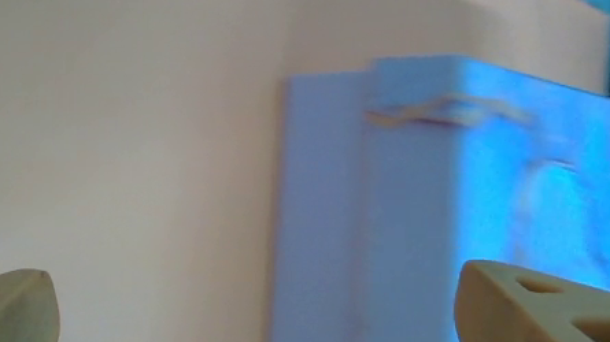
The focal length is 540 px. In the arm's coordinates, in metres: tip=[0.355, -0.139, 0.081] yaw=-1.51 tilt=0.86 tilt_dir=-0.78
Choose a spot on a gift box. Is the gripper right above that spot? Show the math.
Gift box: pixel (427, 164)
Where the gripper would land: (91, 231)
Gap right in the picture ~ 0.060 m
Gap up in the picture ~ 0.018 m
Picture right, in the arm's axes = (cos(yaw), sin(yaw)) = (cos(-1.51), sin(-1.51)) = (0.061, -0.998)
Picture up, in the arm's axes = (-sin(yaw), cos(yaw)) = (0.998, 0.061)
Move = gap right * picture right + gap up * picture up = 0.060 * (0.061, -0.998) + 0.018 * (0.998, 0.061) = (0.022, -0.059) m
Target = tip + move = (0.355, -0.139) + (0.022, -0.059) = (0.377, -0.198) m
Length of the move = sqrt(0.022**2 + (-0.059)**2) = 0.063 m
Lined up (within 0.02 m)? 0.063 >= 0.02, so no
